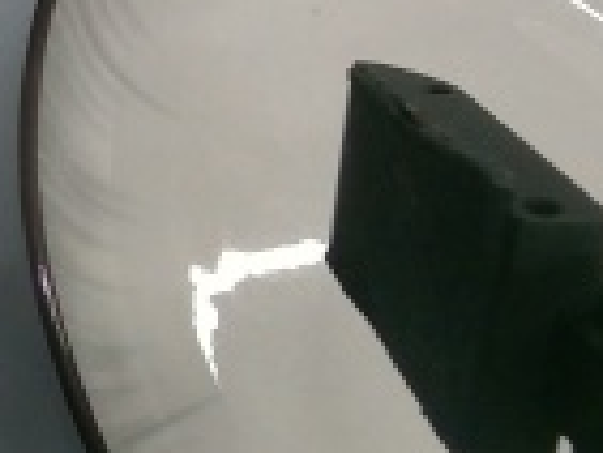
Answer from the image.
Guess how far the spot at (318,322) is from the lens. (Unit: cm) 14.8 centimetres.
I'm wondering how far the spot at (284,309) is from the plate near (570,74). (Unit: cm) 8.5 centimetres.
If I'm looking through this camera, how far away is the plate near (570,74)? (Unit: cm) 19.6 centimetres.
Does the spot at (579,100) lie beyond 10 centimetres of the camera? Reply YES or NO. YES.
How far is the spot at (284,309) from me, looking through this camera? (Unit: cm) 14.5 centimetres.
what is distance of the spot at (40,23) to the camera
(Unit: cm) 10.5 centimetres.
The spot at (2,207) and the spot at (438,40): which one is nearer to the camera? The spot at (2,207).
